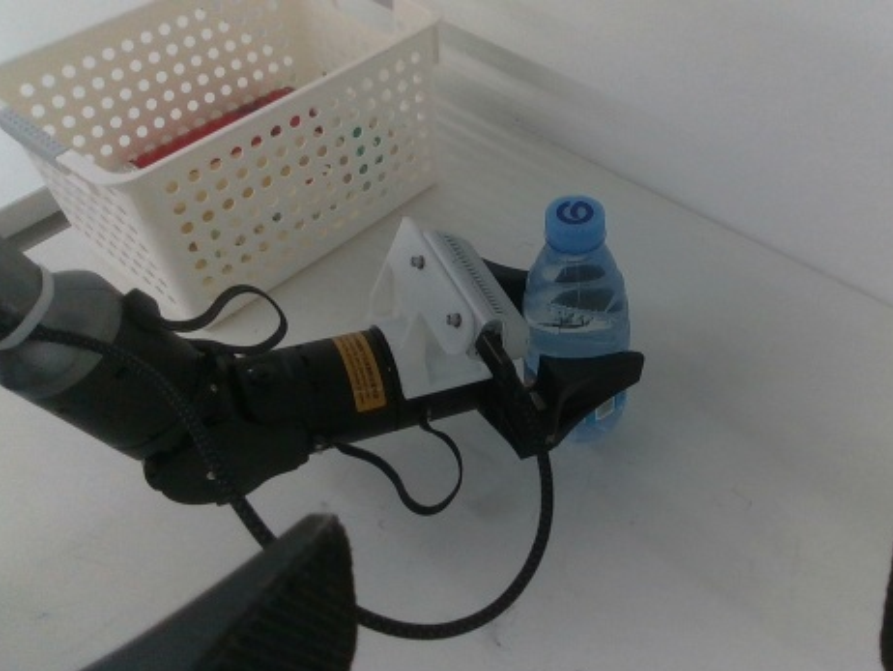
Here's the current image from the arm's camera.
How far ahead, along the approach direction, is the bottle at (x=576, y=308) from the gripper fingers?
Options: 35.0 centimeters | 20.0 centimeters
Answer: 35.0 centimeters
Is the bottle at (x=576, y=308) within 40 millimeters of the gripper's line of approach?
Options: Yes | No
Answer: No
